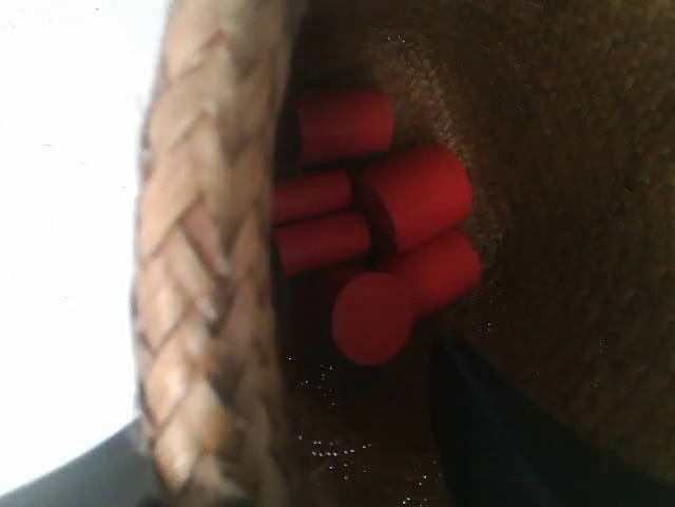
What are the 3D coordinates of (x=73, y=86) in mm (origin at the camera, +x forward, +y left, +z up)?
(254, 127, 70)

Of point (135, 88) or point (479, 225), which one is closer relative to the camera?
point (135, 88)

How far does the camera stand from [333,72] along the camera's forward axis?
0.992ft

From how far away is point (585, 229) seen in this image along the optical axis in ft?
0.930

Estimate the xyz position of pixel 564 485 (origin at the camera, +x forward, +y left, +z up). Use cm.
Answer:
(6.3, -2.8, -3.1)

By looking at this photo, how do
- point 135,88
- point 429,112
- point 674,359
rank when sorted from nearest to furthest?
point 674,359 < point 135,88 < point 429,112

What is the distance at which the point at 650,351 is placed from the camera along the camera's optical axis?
23.7 centimetres

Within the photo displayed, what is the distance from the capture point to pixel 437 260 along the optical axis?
0.956 feet

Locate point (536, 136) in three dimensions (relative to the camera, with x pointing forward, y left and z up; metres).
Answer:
(0.294, -0.113, 0.052)

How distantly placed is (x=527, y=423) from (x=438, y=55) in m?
0.272

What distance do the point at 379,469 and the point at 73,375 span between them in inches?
6.01

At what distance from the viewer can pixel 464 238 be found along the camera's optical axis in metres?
0.306

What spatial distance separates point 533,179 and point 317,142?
13.4cm

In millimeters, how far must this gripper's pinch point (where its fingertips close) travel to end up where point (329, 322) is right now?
143

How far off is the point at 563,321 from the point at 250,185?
271 mm

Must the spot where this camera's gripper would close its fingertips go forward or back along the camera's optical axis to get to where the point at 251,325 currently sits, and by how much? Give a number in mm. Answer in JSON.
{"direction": "back", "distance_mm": 61}

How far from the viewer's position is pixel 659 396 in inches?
8.87

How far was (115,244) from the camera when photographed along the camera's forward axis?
0.261m

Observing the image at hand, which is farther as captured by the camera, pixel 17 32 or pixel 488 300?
pixel 488 300

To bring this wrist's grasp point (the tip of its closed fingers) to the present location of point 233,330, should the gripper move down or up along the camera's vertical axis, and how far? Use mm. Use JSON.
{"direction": "up", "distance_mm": 21}

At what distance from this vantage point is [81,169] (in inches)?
10.04

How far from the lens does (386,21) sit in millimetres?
287

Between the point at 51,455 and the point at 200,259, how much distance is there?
0.840 feet

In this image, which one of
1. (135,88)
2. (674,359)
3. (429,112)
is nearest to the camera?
(674,359)

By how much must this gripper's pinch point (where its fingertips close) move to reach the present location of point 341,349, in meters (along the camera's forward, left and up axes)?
(0.141, -0.001, -0.028)

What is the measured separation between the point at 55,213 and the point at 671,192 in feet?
0.946

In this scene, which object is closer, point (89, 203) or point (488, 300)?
point (89, 203)
